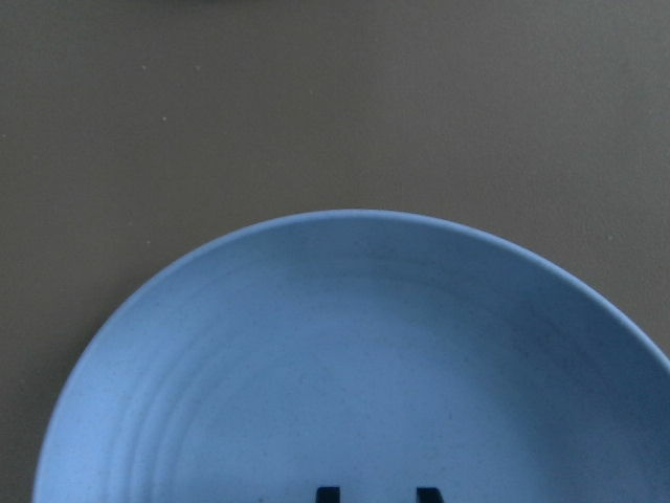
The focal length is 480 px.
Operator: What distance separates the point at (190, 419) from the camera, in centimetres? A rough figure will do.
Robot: Maybe 18 cm.
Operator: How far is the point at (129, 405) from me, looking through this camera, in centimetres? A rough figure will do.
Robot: 18 cm or so.
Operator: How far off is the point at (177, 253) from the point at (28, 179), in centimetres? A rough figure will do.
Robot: Somewhere around 8 cm.
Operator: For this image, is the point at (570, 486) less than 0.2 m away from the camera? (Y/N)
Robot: Y.
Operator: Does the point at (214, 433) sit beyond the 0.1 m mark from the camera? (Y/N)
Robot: Y.
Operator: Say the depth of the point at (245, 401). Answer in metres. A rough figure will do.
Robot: I'd estimate 0.18 m.
